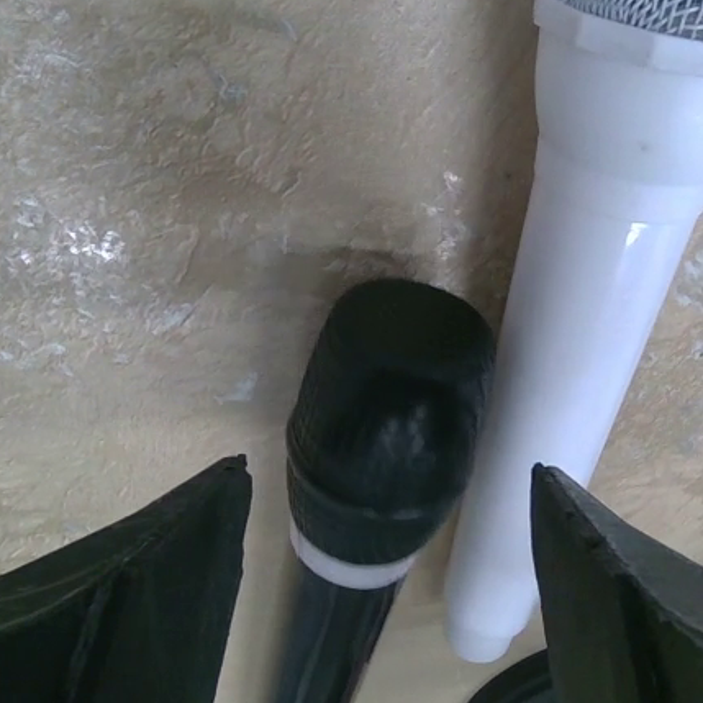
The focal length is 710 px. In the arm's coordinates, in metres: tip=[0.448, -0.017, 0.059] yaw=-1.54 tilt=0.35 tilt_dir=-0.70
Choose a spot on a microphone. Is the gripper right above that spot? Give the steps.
Microphone: pixel (675, 48)
Going straight down, the gripper lands at: (390, 472)
Gap right in the image ≈ 0.046 m
Gap up in the image ≈ 0.083 m
Image right, in the arm's axes = (cos(yaw), sin(yaw)) = (cos(-1.54), sin(-1.54)) = (0.031, -1.000)
Image up, in the arm's axes = (-sin(yaw), cos(yaw)) = (1.000, 0.031)
Move = gap right * image right + gap up * image up = 0.046 * (0.031, -1.000) + 0.083 * (1.000, 0.031) = (0.084, -0.043) m
Target = tip + move = (0.448, -0.017) + (0.084, -0.043) = (0.532, -0.060) m
Length of the move = sqrt(0.084^2 + (-0.043)^2) = 0.094 m
Lined up (within 0.02 m)? 0.094 >= 0.02, so no
